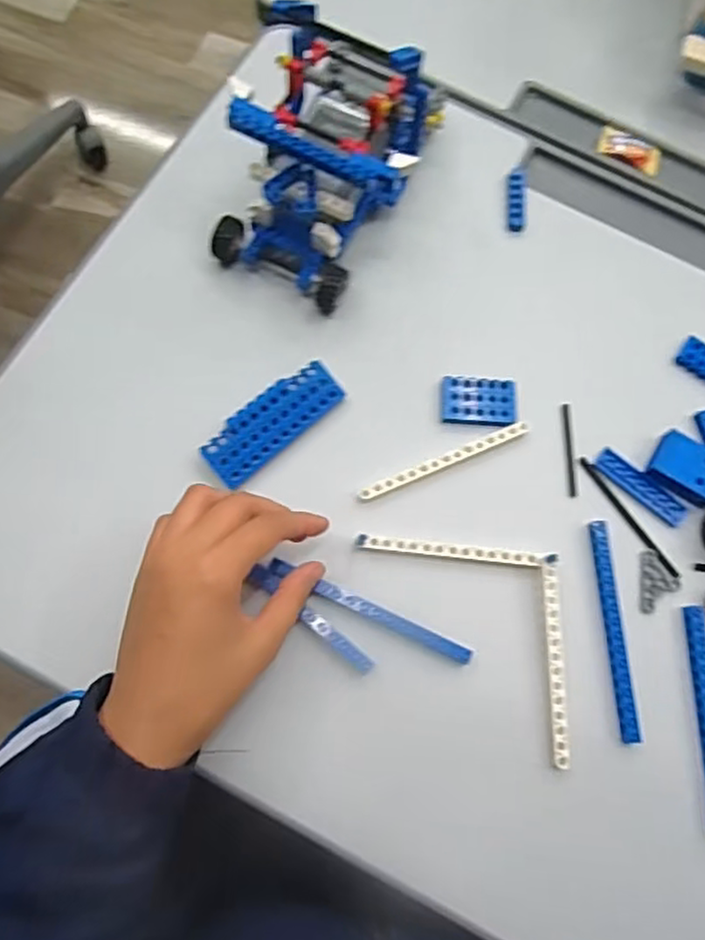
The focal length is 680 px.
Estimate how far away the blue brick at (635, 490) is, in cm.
43.3
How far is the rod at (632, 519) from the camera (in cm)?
42.6
